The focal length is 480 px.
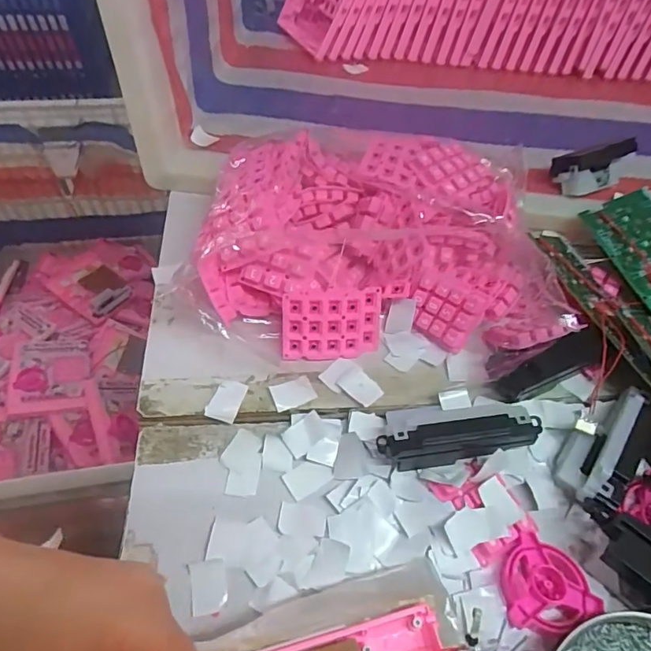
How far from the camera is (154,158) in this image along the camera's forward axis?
43.8 centimetres

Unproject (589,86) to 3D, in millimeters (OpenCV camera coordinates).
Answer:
(349, -316, 635)

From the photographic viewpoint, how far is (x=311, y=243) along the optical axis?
1.181 feet

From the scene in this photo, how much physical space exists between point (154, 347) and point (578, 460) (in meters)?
0.313

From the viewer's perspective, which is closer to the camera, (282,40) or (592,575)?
(592,575)

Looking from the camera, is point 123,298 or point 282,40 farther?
point 123,298

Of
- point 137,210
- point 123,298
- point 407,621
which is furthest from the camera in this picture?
point 137,210

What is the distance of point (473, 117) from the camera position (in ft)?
1.901

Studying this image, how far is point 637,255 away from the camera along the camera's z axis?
1.400ft

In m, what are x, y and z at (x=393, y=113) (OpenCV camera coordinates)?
(0.081, -0.250, 0.569)

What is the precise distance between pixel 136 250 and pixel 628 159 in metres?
1.092

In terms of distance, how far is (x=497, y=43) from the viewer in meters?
0.612

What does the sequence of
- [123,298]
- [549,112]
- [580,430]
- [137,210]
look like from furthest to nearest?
1. [137,210]
2. [123,298]
3. [549,112]
4. [580,430]

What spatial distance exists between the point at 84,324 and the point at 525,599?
101.2cm

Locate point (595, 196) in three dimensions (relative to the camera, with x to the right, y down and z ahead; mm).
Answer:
(264, -126, 470)

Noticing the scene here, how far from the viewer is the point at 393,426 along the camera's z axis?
1.059 ft

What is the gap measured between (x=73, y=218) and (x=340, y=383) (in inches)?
44.31

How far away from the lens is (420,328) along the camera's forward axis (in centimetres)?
38.6

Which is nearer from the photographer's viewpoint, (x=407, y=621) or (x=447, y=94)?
(x=407, y=621)

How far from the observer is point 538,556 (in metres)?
0.297

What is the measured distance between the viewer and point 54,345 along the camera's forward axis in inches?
37.30

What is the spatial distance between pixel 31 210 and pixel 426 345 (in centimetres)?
118.6

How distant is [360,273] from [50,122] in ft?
3.137
